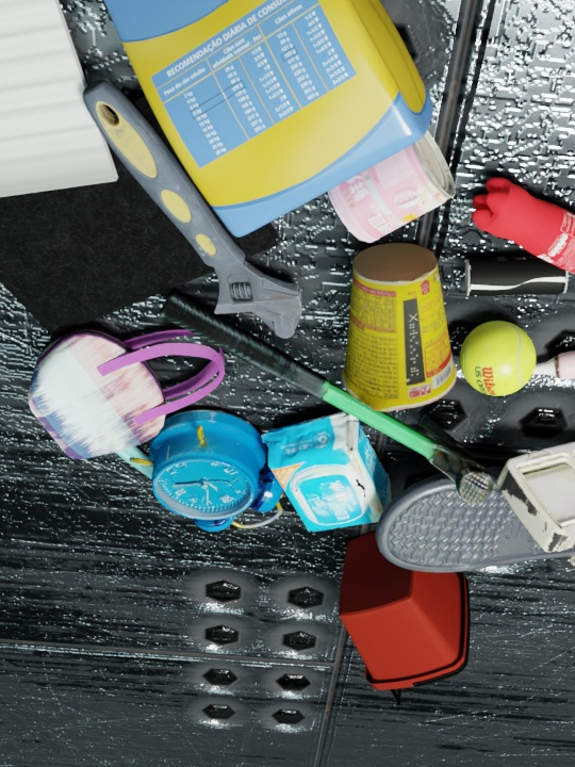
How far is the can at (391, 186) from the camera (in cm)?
72.6
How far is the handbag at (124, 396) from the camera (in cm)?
89.3
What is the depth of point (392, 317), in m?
0.762
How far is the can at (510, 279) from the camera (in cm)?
80.7
